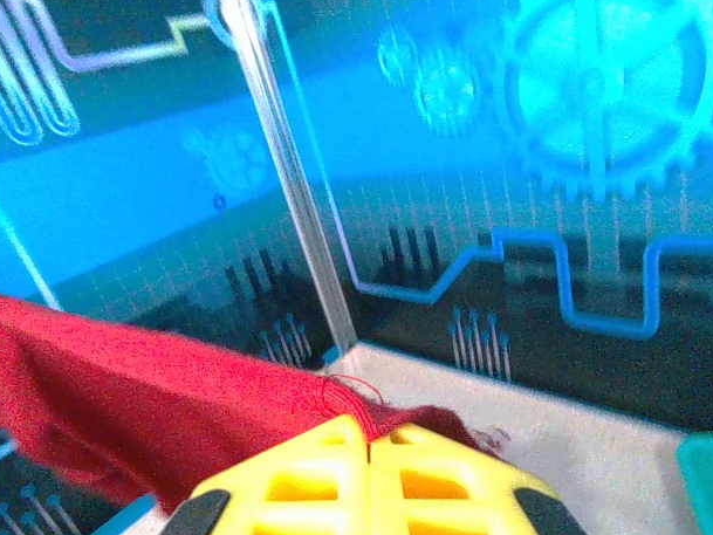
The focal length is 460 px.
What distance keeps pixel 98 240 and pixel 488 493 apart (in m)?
0.814

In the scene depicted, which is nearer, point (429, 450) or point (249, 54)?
point (429, 450)

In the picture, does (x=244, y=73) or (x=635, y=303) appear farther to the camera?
(x=244, y=73)

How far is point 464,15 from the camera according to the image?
24.13 inches

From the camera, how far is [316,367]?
3.584 feet

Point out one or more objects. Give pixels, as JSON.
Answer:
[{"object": "shirt", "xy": [116, 405]}]

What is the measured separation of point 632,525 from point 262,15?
0.991 m

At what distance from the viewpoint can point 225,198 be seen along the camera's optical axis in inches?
35.30

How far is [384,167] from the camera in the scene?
83.1cm

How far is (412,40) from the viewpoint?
0.680m

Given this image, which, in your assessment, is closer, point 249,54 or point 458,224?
point 458,224

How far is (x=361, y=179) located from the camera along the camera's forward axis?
884 millimetres

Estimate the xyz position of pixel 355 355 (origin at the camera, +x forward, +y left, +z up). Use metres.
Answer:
(1.055, 0.002, -0.202)

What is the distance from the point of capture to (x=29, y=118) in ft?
2.196

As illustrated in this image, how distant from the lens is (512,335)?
792 millimetres

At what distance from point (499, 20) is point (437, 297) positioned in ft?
1.574

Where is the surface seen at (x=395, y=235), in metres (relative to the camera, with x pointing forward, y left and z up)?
(0.887, -0.075, 0.061)

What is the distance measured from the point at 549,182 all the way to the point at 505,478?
638 mm
